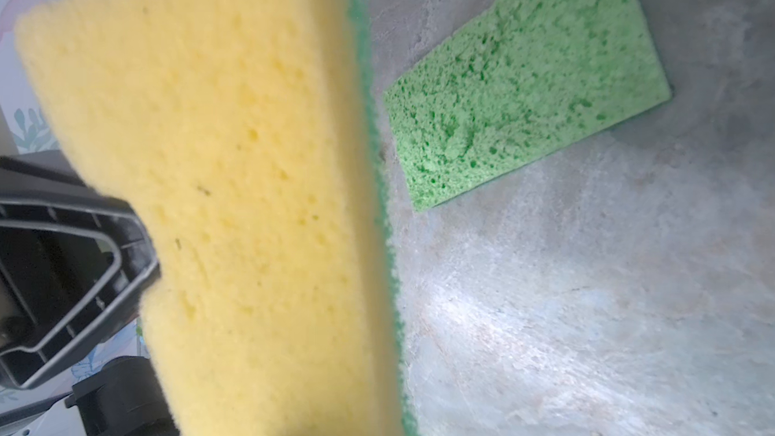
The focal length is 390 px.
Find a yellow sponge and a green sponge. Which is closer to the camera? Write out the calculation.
Yellow sponge: at (192, 67), depth ~ 6.6 cm
Green sponge: at (547, 70), depth ~ 16.7 cm
Comparison: 6.6 < 16.7
Closer: yellow sponge
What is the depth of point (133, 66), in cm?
7.2
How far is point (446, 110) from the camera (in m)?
0.20
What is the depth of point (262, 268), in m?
0.08
